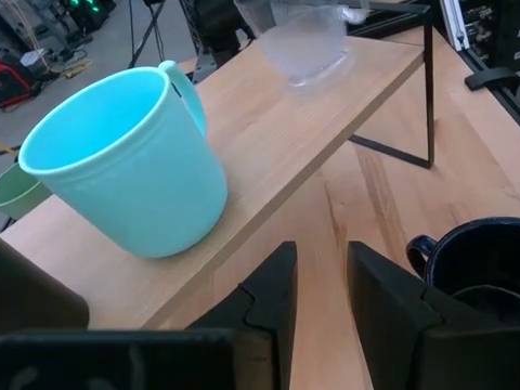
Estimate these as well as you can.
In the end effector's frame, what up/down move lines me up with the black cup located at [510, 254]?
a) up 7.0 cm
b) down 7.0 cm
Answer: b) down 7.0 cm
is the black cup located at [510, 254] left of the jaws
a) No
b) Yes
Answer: a) No
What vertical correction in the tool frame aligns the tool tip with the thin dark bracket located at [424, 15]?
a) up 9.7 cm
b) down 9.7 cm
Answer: a) up 9.7 cm
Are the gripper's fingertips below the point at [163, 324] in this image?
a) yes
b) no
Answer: b) no
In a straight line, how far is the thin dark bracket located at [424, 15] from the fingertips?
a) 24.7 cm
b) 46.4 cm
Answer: a) 24.7 cm
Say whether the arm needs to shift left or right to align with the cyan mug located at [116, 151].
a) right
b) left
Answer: b) left
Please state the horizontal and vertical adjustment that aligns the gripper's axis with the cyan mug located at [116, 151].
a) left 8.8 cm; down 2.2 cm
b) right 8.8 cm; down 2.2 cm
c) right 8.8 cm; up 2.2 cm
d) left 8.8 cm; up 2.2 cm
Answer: d) left 8.8 cm; up 2.2 cm
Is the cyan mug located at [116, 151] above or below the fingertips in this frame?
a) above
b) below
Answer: a) above
